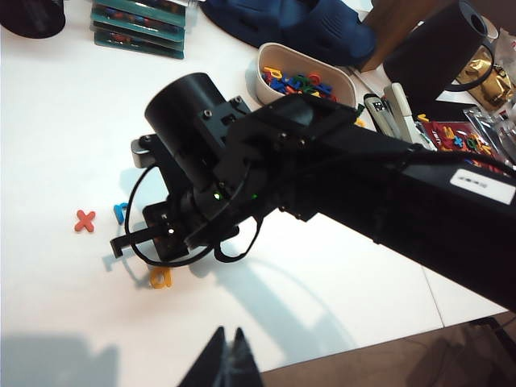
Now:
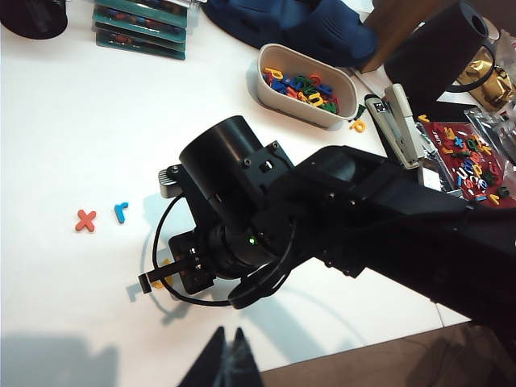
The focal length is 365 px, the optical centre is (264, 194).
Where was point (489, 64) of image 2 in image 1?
[488, 63]
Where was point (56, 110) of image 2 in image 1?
[54, 109]
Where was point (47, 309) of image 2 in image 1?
[45, 309]
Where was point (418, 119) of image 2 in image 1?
[417, 119]
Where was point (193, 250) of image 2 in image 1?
moved
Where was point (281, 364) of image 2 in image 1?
[281, 363]
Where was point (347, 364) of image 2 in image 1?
[348, 365]
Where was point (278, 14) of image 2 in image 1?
[277, 13]
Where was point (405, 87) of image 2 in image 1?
[404, 87]
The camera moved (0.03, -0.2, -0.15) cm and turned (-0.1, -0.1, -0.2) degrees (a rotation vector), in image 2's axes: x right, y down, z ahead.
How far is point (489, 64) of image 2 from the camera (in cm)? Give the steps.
Same point in image 1: (488, 63)
Lens distortion: small
With the camera's turn undone = (488, 63) rotated by (0.1, 0.1, 0.2) degrees = (489, 63)
Shift in y = 63 - 64 = -1 px, too small to triangulate
Estimated depth: about 88.2 cm
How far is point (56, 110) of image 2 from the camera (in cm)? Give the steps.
Same point in image 1: (54, 109)
Lens distortion: small
With the camera's turn undone = (54, 109) rotated by (0.1, 0.1, 0.2) degrees = (55, 108)
Shift in y = 108 - 110 = -2 px, too small to triangulate
Estimated depth: about 46.4 cm
